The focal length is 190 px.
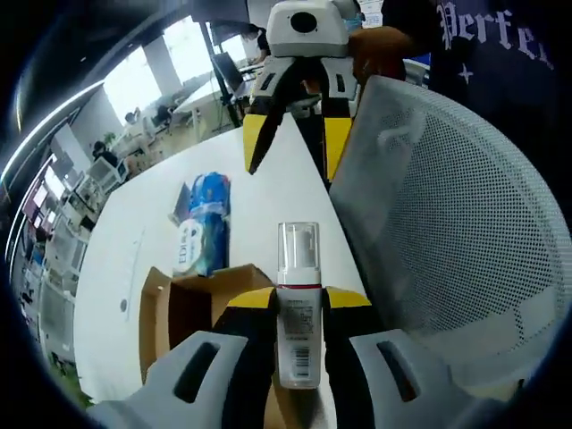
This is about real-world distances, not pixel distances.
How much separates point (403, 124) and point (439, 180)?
3.53 inches

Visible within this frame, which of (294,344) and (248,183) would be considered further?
(248,183)

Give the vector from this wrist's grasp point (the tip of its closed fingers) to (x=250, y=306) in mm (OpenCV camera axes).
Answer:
(-19, -1, -40)

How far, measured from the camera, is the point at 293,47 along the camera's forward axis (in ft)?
0.420

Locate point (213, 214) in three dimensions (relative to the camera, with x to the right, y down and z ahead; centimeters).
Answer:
(-16.9, 1.4, 37.2)

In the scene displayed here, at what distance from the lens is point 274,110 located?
0.141 m

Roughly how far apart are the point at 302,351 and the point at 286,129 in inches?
25.98

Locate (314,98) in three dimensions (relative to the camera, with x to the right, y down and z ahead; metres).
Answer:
(0.181, -0.976, 1.504)

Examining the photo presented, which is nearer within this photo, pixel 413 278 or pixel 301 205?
pixel 413 278

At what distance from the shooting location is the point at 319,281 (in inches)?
4.21

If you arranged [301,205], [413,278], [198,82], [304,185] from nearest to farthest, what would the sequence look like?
[413,278]
[301,205]
[304,185]
[198,82]

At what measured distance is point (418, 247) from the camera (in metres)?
0.202

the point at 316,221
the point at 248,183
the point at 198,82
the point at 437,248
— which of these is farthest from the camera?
the point at 198,82

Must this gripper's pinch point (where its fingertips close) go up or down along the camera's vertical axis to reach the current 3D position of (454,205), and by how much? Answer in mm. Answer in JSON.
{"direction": "up", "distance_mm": 53}

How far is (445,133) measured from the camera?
0.148m

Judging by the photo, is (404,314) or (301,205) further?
(301,205)

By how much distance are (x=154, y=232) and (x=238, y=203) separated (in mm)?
295

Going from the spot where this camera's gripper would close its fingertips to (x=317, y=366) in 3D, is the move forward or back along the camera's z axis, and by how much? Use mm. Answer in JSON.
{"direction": "back", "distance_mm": 37}

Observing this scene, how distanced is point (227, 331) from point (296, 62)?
0.672ft

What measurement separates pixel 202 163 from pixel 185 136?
10.465 feet

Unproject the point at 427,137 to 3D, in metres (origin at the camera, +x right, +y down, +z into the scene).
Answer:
(0.160, -0.084, 0.174)

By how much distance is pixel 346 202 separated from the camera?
0.361m

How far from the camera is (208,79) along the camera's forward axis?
3324 mm

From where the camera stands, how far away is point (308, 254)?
0.113 m

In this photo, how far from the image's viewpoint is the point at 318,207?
1.287ft

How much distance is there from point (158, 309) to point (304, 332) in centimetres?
38.8

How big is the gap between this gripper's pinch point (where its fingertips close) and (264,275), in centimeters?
16.5
